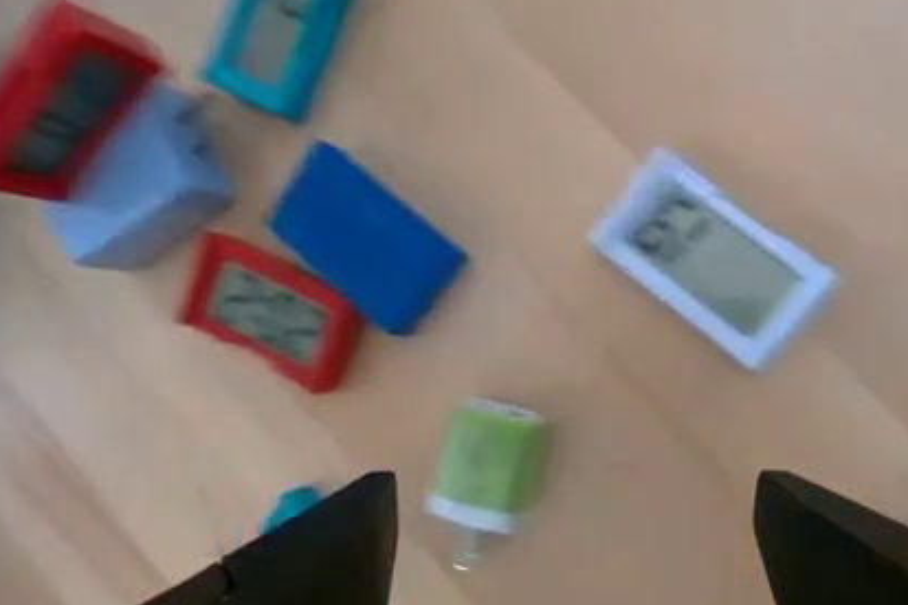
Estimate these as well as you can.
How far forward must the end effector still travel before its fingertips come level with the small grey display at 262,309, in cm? The small grey display at 262,309 is 14.5 centimetres ahead.
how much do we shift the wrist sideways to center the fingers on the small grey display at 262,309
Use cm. Approximately 10.0 centimetres left.
